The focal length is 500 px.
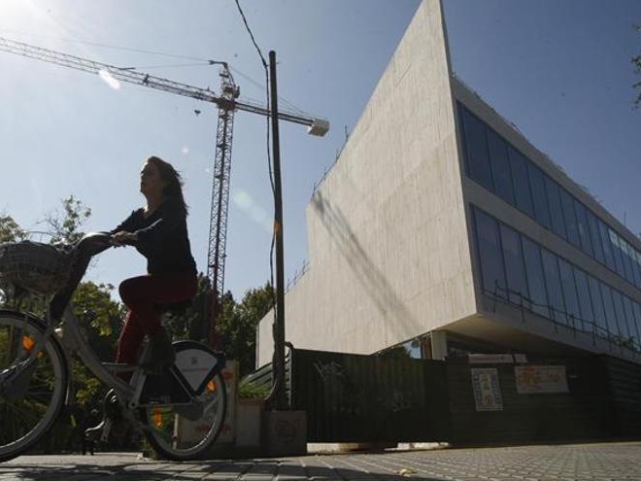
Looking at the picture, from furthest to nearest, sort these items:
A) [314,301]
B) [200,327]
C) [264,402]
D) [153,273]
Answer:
[200,327] → [314,301] → [264,402] → [153,273]

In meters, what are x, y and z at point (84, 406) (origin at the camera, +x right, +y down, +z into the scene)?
(-7.91, 5.58, 16.18)

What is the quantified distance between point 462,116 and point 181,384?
17410 millimetres

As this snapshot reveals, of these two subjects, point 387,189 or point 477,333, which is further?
point 387,189

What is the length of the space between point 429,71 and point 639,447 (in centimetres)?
1418

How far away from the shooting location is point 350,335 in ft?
80.6

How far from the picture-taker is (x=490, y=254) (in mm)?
17604

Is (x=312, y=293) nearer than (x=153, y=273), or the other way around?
(x=153, y=273)

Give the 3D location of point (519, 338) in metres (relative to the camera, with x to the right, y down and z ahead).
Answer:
(7.38, 3.66, 19.10)

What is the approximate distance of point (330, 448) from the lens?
18.0 meters

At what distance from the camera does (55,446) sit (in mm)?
15795

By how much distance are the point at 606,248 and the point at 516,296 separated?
15.3 metres

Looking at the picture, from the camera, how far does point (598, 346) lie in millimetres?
23557

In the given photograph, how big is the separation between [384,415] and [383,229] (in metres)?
9.84

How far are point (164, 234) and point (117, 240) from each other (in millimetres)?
311

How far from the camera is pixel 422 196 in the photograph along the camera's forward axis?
19300mm

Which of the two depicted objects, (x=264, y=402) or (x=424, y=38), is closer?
(x=264, y=402)

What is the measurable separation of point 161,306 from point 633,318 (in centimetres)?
3326

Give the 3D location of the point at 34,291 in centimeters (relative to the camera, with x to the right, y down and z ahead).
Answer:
(-167, 30, 280)

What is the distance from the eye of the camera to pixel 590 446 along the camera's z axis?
1203cm

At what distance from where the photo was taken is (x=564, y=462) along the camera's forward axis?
14.7ft

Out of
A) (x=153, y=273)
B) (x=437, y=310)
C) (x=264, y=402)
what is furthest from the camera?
(x=437, y=310)

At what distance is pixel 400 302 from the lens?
65.4ft
